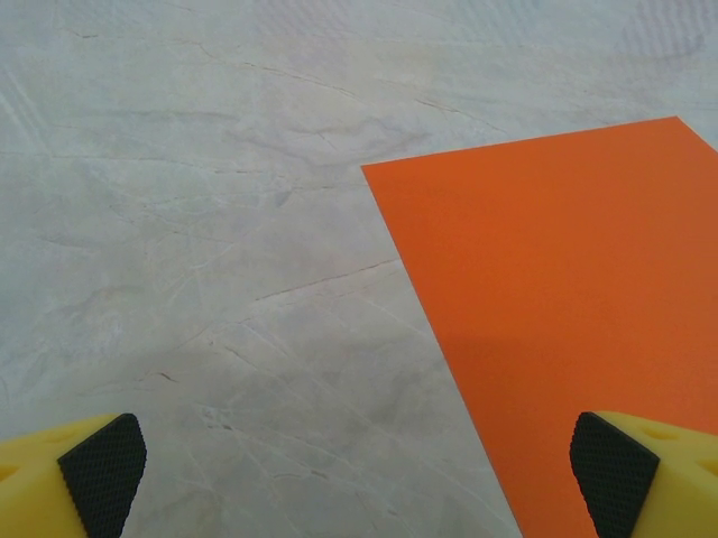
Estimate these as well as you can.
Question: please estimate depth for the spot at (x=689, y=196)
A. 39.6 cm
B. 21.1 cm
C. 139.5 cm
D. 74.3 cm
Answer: B

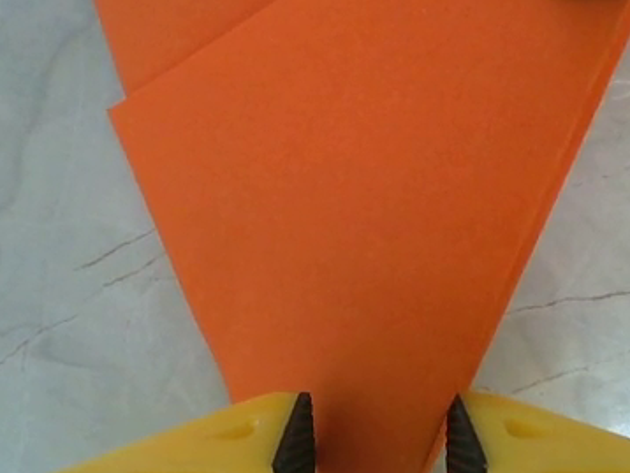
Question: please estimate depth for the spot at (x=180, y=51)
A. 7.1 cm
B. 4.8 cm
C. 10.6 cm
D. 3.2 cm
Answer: C

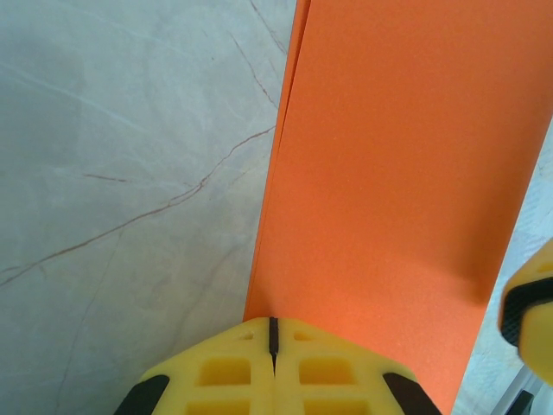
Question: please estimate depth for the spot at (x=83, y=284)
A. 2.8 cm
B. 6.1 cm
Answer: B

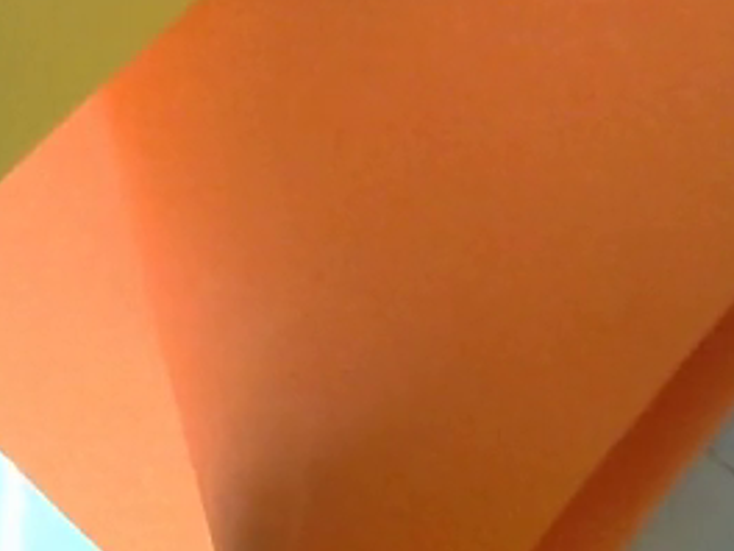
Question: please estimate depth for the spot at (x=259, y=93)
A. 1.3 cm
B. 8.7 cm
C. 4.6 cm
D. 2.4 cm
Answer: B

